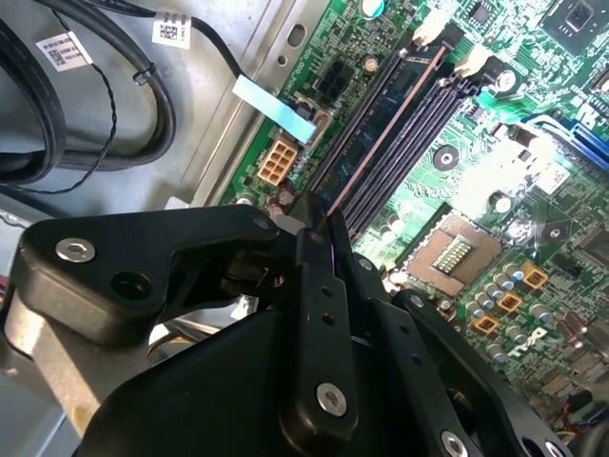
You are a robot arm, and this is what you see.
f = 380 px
In this picture, how far from the camera is point 29,303? [centimetres] Round it. Return JSON.
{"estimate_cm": 7}
Am I right that point 492,93 is closer to the camera than point 280,377, or not? Return JSON.
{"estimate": false}
how far away is point 364,320 from the camera in this shot
[centimetres] Round it. Return JSON.
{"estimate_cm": 10}
need distance point 291,162 to point 492,93
[centimetres] Round it. Return JSON.
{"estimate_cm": 9}
From this vantage point, how far off is point 253,75? [centimetres] Round it. Return JSON.
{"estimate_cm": 17}
Point 442,106 is how far from the camera? [centimetres] Round it. Return JSON.
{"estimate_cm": 16}
does the camera sit more than 32cm from point 291,162
Return JSON.
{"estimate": false}
